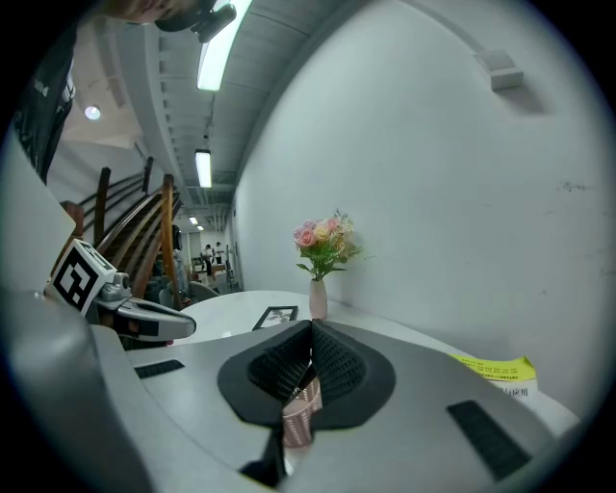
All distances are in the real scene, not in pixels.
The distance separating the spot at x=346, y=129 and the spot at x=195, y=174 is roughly 3.36 meters.
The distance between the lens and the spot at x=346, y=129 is 0.43 meters.
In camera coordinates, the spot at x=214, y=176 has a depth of 2.60 meters.
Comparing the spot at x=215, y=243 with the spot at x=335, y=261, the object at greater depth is the spot at x=215, y=243.
